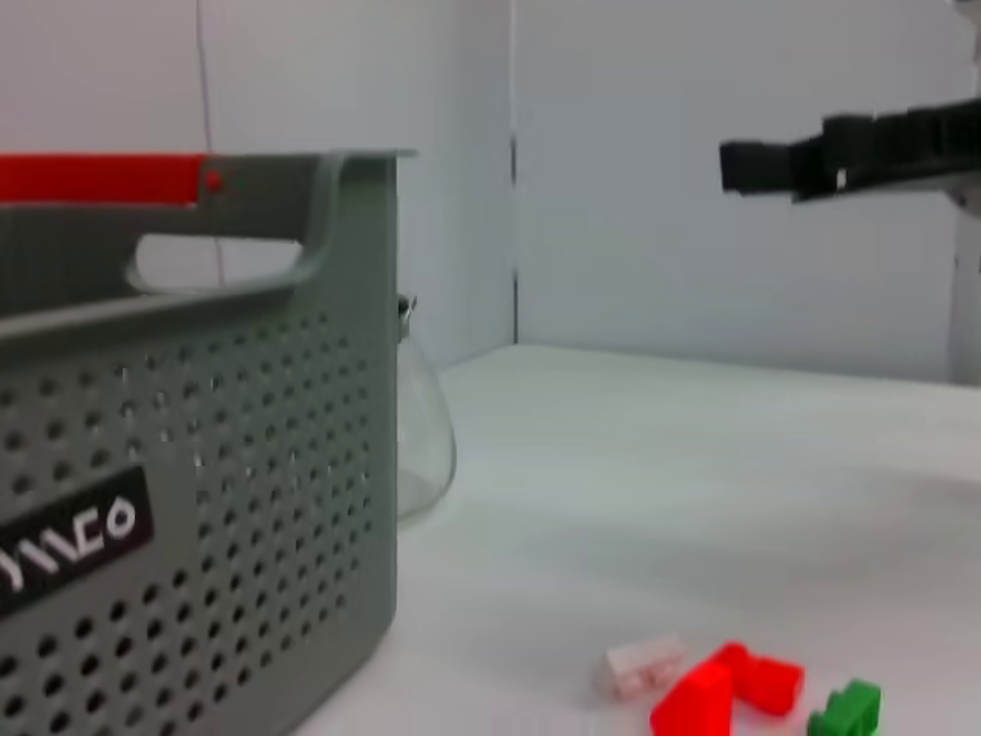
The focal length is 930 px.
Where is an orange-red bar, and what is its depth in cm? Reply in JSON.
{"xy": [32, 177], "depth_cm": 45.2}
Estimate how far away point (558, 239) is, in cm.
92.0
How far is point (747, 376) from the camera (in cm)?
80.1
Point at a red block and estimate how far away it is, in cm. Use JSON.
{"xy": [696, 709], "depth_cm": 29.3}
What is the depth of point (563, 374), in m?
0.82
